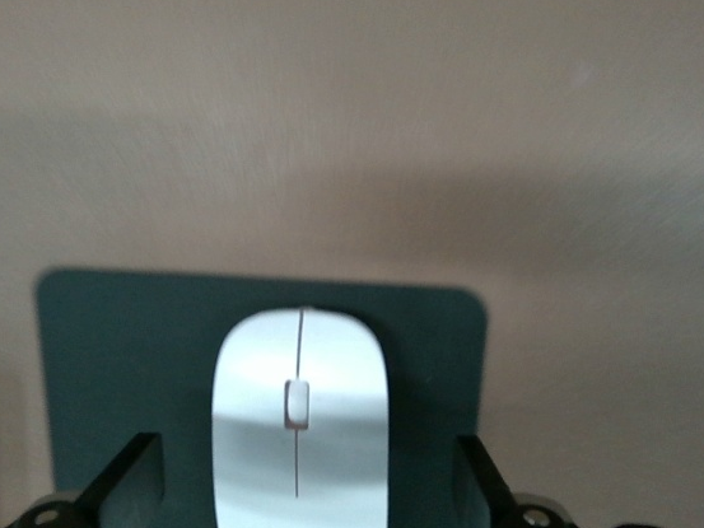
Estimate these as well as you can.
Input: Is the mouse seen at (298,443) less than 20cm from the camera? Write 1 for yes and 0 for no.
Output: 1
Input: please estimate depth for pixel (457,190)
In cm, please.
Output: 15.7cm
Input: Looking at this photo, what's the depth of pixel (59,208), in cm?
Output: 16.9cm
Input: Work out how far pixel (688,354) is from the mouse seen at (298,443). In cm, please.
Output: 12.9cm
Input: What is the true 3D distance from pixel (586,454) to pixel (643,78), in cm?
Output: 12.2cm
